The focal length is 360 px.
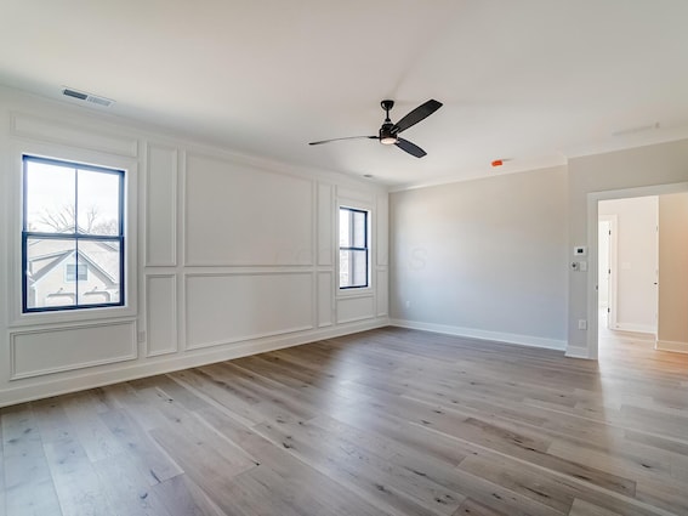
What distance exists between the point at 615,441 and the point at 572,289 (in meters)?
2.71

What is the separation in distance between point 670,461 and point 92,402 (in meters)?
4.38

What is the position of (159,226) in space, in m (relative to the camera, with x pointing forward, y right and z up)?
(4.07, -2.09, 0.36)

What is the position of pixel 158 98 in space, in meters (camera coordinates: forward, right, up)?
(3.27, -1.69, 1.45)

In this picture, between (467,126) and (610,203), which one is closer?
(467,126)

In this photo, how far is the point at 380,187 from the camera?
22.6 ft

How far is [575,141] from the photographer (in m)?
4.34

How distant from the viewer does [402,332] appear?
6.35 m

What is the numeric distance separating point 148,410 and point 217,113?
2.82m

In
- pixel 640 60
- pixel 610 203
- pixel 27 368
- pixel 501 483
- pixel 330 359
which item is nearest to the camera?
pixel 501 483

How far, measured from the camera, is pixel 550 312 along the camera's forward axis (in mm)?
5096

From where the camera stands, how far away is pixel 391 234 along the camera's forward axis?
7.08m

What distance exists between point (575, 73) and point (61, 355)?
514 centimetres

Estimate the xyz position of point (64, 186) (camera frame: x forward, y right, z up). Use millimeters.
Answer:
(3539, -2735, 704)

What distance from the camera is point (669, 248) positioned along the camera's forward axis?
491 centimetres

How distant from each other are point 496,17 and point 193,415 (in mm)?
3570

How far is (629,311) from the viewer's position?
21.0 ft

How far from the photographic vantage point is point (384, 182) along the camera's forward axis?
22.0 ft

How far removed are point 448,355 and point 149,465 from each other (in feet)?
12.0

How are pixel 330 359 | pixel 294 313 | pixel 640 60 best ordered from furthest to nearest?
pixel 294 313
pixel 330 359
pixel 640 60

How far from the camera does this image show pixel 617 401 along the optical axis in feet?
10.3

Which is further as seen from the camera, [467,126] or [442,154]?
[442,154]

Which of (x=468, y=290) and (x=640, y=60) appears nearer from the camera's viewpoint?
(x=640, y=60)
